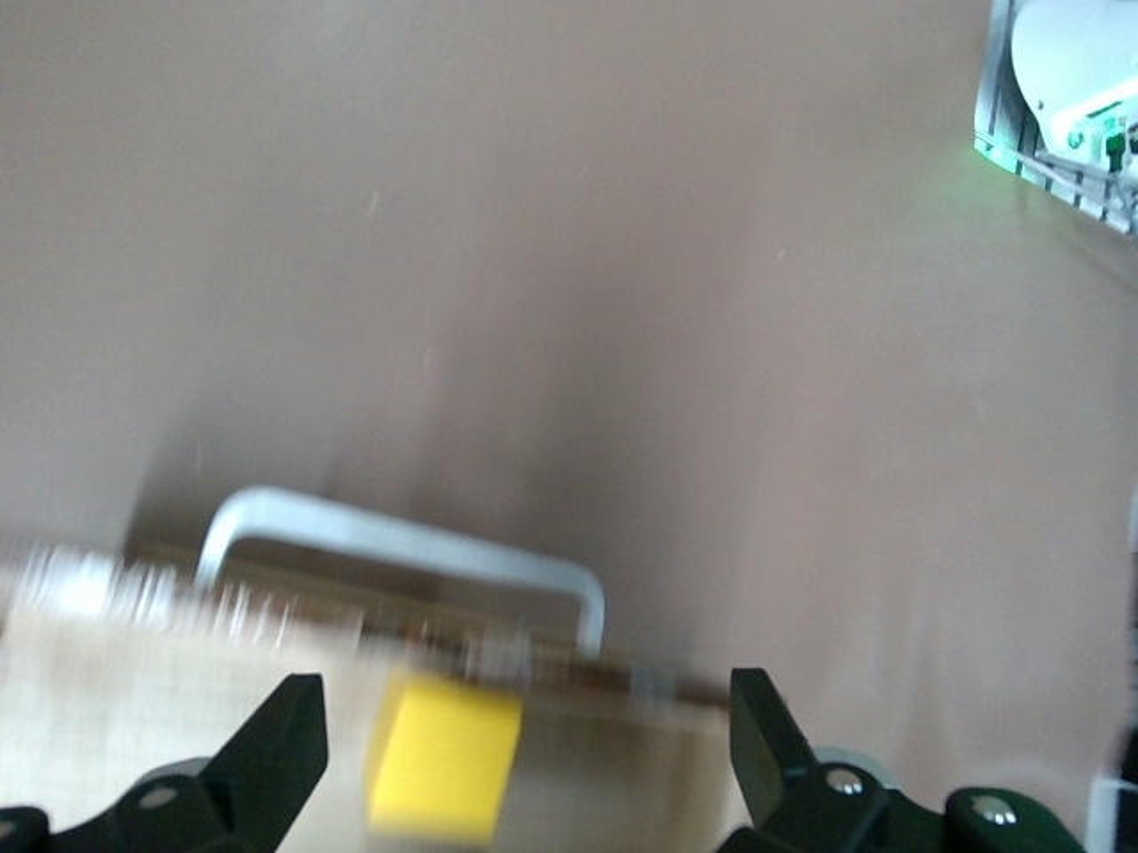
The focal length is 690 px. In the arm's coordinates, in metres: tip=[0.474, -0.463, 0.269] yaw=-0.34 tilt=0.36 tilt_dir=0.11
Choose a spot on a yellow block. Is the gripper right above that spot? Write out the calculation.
Yellow block: pixel (447, 761)
Spot straight below the gripper: (416, 566)
Gap right in the picture: about -0.003 m
Gap up in the picture: about -0.065 m
Picture right, in the arm's axes = (cos(yaw), sin(yaw)) = (cos(-0.34), sin(-0.34)) = (0.943, -0.333)
Picture up, in the arm's axes = (-sin(yaw), cos(yaw)) = (0.333, 0.943)
Move = gap right * picture right + gap up * picture up = -0.003 * (0.943, -0.333) + (-0.065) * (0.333, 0.943) = (-0.024, -0.060) m
Target = tip + move = (0.474, -0.463) + (-0.024, -0.060) = (0.450, -0.523) m
Length of the move = sqrt((-0.024)^2 + (-0.060)^2) = 0.065 m
Lined up (within 0.02 m)? 0.065 >= 0.02, so no
